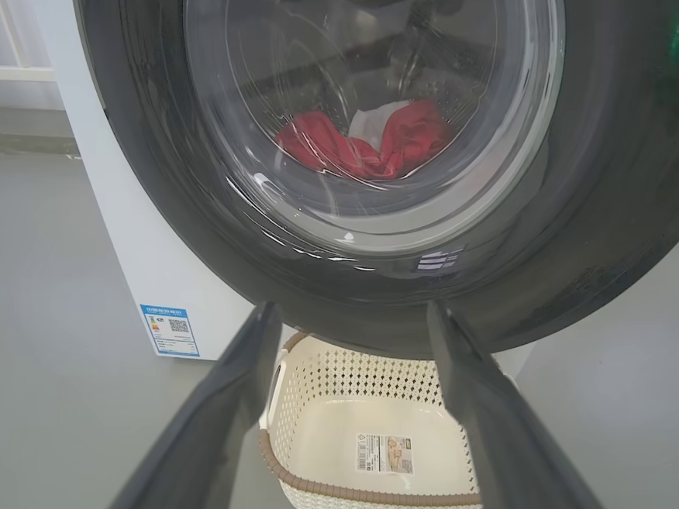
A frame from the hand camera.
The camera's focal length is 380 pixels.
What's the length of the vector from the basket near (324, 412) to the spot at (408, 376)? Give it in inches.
5.1 inches
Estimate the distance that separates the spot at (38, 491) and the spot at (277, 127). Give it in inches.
20.9 inches
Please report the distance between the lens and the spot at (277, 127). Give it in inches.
17.7 inches
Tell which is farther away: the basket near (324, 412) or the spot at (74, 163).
the spot at (74, 163)
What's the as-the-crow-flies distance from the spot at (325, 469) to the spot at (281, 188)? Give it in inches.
14.0 inches
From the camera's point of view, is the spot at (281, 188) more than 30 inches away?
no
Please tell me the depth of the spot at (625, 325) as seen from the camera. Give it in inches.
28.0 inches
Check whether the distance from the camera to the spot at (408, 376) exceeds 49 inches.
no
